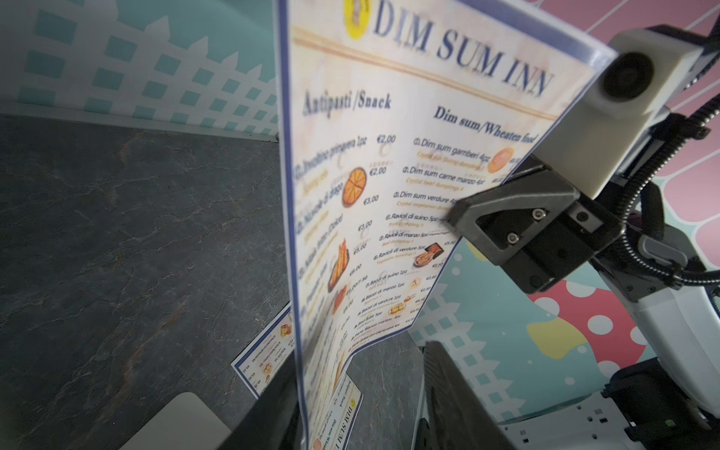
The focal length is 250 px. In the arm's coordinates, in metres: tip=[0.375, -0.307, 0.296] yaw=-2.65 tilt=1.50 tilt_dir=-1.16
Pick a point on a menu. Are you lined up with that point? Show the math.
Menu: at (426, 91)
Where the gripper would land, going straight down: (316, 386)
Offset right in the picture ≈ -0.045 m (as if seen from straight overhead; perspective puts the point's pixel right of the landing spot)
Offset up in the picture ≈ 0.041 m
Picture right, in the arm's axes = (cos(yaw), sin(yaw)) = (cos(-2.65), sin(-2.65)) = (-0.882, -0.472)
Picture up, in the arm's axes = (-sin(yaw), cos(yaw)) = (0.472, -0.882)
Move = offset right × picture right + offset up × picture up = -0.045 × (-0.882, -0.472) + 0.041 × (0.472, -0.882) = (0.059, -0.015) m
Goal = tip + move = (0.375, -0.307) + (0.059, -0.015) = (0.434, -0.322) m
Length of the move = √(0.059² + (-0.015)²) = 0.061 m
Lined up (within 0.02 m)? 0.061 ≥ 0.02, so no
